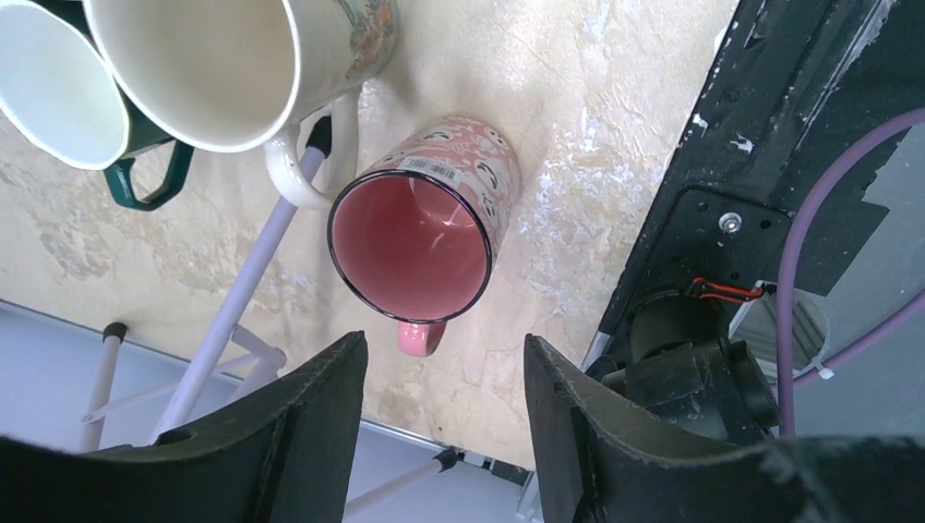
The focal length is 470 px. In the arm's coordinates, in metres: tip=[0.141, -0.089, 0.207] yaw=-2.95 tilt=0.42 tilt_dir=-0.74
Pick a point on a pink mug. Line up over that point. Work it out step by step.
Pink mug: at (419, 218)
Going straight down, the gripper lands at: (532, 163)
Offset right in the picture ≈ -0.072 m
Offset up in the picture ≈ -0.037 m
Picture right, in the arm's axes = (cos(yaw), sin(yaw)) = (cos(-2.95), sin(-2.95)) = (-0.982, -0.190)
Picture up, in the arm's axes = (-sin(yaw), cos(yaw)) = (0.190, -0.982)
Move = offset right * picture right + offset up * picture up = -0.072 * (-0.982, -0.190) + (-0.037) * (0.190, -0.982) = (0.064, 0.050) m
New position = tip + move = (0.141, -0.089) + (0.064, 0.050) = (0.205, -0.039) m
Length of the move = sqrt(0.064^2 + 0.050^2) = 0.081 m
Lined up before the move (within 0.02 m)? 0.081 >= 0.02, so no
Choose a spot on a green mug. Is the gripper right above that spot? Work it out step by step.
Green mug: at (65, 106)
Going straight down, the gripper lands at: (532, 163)
Offset right in the picture ≈ -0.247 m
Offset up in the picture ≈ 0.044 m
Picture right, in the arm's axes = (cos(yaw), sin(yaw)) = (cos(-2.95), sin(-2.95)) = (-0.982, -0.190)
Picture up, in the arm's axes = (-sin(yaw), cos(yaw)) = (0.190, -0.982)
Move = offset right * picture right + offset up * picture up = -0.247 * (-0.982, -0.190) + 0.044 * (0.190, -0.982) = (0.251, 0.004) m
New position = tip + move = (0.141, -0.089) + (0.251, 0.004) = (0.392, -0.085) m
Length of the move = sqrt(0.251^2 + 0.004^2) = 0.251 m
Lined up (within 0.02 m)? 0.251 >= 0.02, so no
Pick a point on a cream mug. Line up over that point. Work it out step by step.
Cream mug: at (229, 65)
Going straight down, the gripper lands at: (532, 163)
Offset right in the picture ≈ -0.142 m
Offset up in the picture ≈ 0.066 m
Picture right, in the arm's axes = (cos(yaw), sin(yaw)) = (cos(-2.95), sin(-2.95)) = (-0.982, -0.190)
Picture up, in the arm's axes = (-sin(yaw), cos(yaw)) = (0.190, -0.982)
Move = offset right * picture right + offset up * picture up = -0.142 * (-0.982, -0.190) + 0.066 * (0.190, -0.982) = (0.152, -0.038) m
New position = tip + move = (0.141, -0.089) + (0.152, -0.038) = (0.293, -0.127) m
Length of the move = sqrt(0.152^2 + (-0.038)^2) = 0.157 m
Lined up before the move (within 0.02 m)? 0.157 >= 0.02, so no
